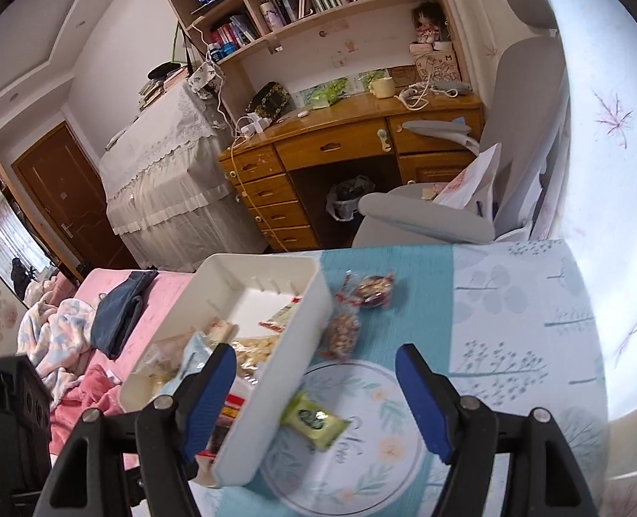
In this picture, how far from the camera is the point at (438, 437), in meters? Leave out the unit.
0.064

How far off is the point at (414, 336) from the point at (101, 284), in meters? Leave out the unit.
1.705

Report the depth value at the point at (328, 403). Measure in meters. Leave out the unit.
0.294

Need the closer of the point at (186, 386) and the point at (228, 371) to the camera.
point at (186, 386)

